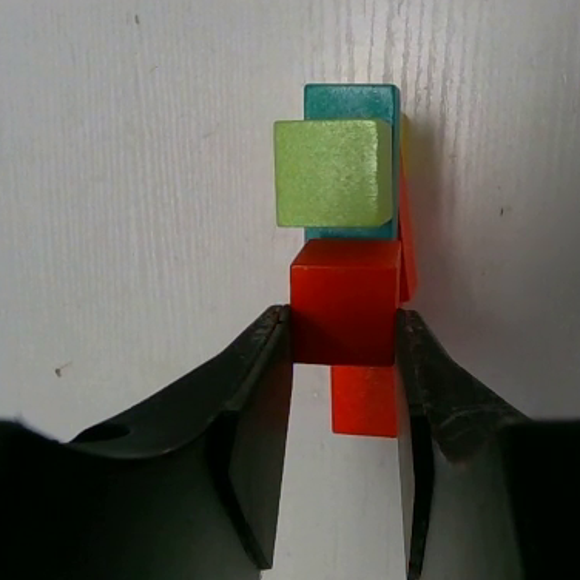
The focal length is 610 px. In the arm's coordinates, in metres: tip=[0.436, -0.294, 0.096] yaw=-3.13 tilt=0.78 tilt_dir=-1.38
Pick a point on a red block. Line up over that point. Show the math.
Red block: pixel (341, 279)
Spot straight below the gripper: (344, 323)
Offset right in the picture ≈ 0.000 m
Offset up in the picture ≈ 0.012 m
Picture right, in the arm's axes = (cos(yaw), sin(yaw)) = (cos(-3.13), sin(-3.13)) = (-1.000, -0.012)
Picture up, in the arm's axes = (-sin(yaw), cos(yaw)) = (0.012, -1.000)
Move = offset right * picture right + offset up * picture up = 0.000 * (-1.000, -0.012) + 0.012 * (0.012, -1.000) = (0.000, -0.012) m
Target = tip + move = (0.436, -0.294) + (0.000, -0.012) = (0.436, -0.306) m
Distance to move = sqrt(0.000^2 + (-0.012)^2) = 0.012 m
Lined up already (within 0.02 m)? 0.012 < 0.02, so yes
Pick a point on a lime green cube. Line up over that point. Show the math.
Lime green cube: pixel (335, 161)
Spot straight below the gripper: (344, 323)
Offset right in the picture ≈ -0.002 m
Offset up in the picture ≈ 0.040 m
Picture right, in the arm's axes = (cos(yaw), sin(yaw)) = (cos(-3.13), sin(-3.13)) = (-1.000, -0.012)
Picture up, in the arm's axes = (-sin(yaw), cos(yaw)) = (0.012, -1.000)
Move = offset right * picture right + offset up * picture up = -0.002 * (-1.000, -0.012) + 0.040 * (0.012, -1.000) = (0.002, -0.040) m
Target = tip + move = (0.436, -0.294) + (0.002, -0.040) = (0.438, -0.334) m
Distance to move = sqrt(0.002^2 + (-0.040)^2) = 0.040 m
Lined up already (within 0.02 m)? 0.040 >= 0.02, so no
